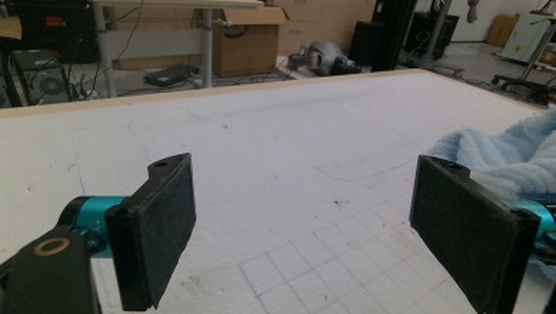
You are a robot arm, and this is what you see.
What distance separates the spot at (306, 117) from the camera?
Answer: 39.1 centimeters or so.
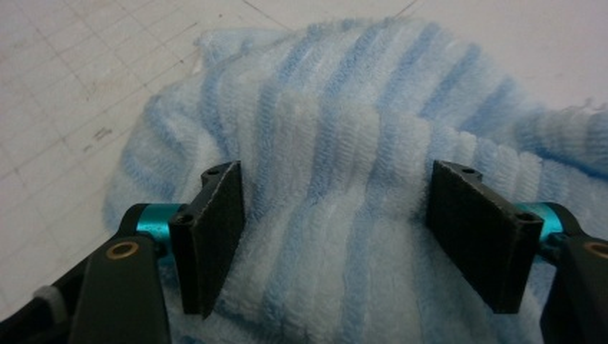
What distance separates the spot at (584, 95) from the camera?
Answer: 14.1 centimeters or so.
